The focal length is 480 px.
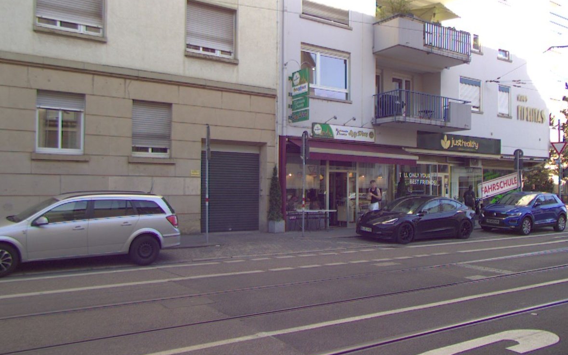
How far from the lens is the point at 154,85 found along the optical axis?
14.4m

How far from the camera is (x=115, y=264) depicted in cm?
1011

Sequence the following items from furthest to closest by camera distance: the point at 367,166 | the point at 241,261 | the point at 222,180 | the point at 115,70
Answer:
the point at 367,166, the point at 222,180, the point at 115,70, the point at 241,261

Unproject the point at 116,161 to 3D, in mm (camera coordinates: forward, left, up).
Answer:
(13850, 4812, 433)

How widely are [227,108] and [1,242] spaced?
8.24 m

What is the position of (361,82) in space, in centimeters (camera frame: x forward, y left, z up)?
(1883, -309, 363)

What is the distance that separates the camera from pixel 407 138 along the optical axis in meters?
20.2

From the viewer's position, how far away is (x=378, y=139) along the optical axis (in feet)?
63.3

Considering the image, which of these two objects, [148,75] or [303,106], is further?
[303,106]

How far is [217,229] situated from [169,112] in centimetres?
394

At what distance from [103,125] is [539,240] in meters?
12.9

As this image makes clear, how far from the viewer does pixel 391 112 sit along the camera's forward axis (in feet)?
58.8

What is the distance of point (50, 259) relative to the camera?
10275 millimetres

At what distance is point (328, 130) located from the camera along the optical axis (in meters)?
17.9

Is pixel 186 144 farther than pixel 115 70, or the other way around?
pixel 186 144

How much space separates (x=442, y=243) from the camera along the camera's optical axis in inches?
525

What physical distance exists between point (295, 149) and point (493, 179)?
1387cm

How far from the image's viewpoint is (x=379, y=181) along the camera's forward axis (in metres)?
20.4

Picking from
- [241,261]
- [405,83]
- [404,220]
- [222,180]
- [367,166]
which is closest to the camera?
[241,261]

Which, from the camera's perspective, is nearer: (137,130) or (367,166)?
(137,130)

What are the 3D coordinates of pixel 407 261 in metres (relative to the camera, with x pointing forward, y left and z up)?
(9.50, -2.49, -1.63)

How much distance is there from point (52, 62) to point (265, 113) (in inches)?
262

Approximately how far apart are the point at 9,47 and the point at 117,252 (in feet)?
19.6
